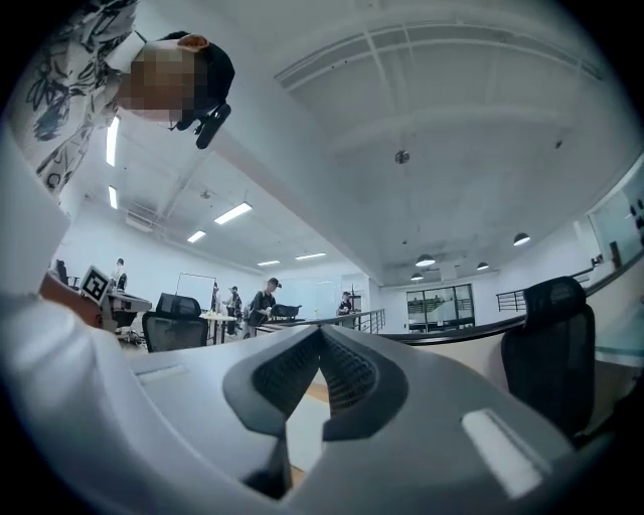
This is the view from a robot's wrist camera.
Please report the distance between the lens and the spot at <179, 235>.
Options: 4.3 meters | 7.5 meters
4.3 meters
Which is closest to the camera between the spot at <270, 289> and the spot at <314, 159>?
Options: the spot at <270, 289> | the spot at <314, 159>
the spot at <314, 159>
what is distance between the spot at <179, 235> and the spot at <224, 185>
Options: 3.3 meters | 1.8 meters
3.3 meters
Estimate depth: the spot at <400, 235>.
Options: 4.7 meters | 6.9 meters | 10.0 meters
4.7 meters
